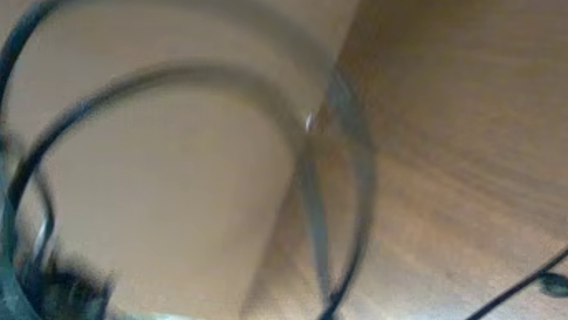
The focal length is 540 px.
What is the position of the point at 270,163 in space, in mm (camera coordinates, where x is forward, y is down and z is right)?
(929, 7, -21)

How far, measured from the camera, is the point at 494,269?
1.685 ft

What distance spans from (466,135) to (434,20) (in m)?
0.195

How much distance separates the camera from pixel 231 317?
981 millimetres

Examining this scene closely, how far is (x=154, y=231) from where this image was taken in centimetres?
88.8

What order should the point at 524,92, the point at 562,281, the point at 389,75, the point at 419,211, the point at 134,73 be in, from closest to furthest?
the point at 562,281 → the point at 524,92 → the point at 419,211 → the point at 389,75 → the point at 134,73

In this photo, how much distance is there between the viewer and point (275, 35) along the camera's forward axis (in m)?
0.879

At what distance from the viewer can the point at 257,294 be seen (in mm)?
948

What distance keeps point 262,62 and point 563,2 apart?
0.470 metres

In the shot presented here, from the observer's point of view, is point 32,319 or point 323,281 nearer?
point 32,319

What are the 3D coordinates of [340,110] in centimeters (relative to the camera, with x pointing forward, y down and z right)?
(87.0, -7.9, 9.2)

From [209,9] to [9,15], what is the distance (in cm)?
26.9

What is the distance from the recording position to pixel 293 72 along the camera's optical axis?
0.903 meters

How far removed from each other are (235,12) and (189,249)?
0.393m

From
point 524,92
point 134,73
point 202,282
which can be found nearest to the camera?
point 524,92

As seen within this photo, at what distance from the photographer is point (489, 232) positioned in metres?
0.531

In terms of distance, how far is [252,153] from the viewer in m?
0.914

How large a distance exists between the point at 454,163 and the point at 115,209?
529mm

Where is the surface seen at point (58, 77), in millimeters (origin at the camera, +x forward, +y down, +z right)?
(789, -115, -315)

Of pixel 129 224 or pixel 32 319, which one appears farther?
pixel 129 224

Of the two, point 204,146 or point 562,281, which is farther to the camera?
point 204,146

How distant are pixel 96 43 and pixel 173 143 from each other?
0.180m

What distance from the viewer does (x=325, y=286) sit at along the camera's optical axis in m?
0.765
